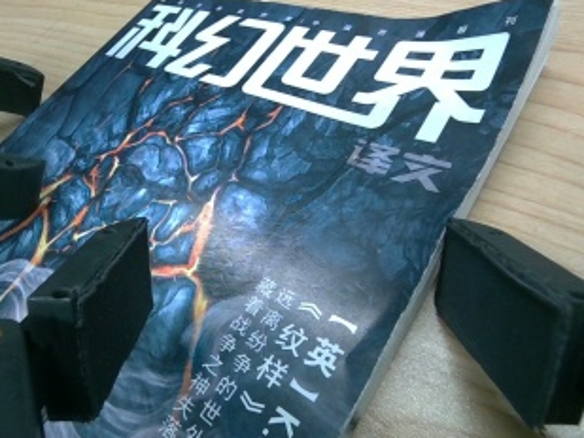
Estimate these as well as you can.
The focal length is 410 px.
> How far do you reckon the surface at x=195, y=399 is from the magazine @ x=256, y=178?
About 6.5 centimeters.
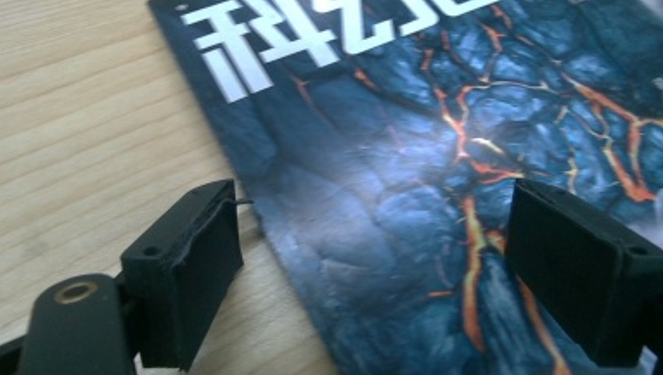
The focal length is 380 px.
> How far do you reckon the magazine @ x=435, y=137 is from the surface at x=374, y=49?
About 3.9 centimeters.
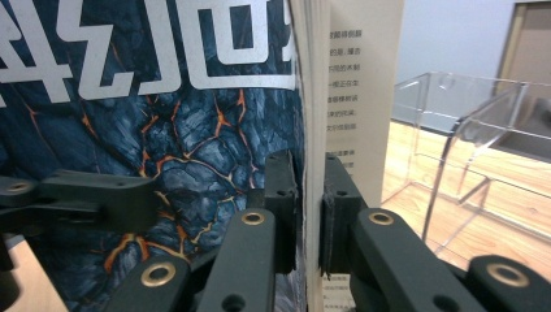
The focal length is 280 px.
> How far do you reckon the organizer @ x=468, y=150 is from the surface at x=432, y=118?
About 10.8 centimeters.
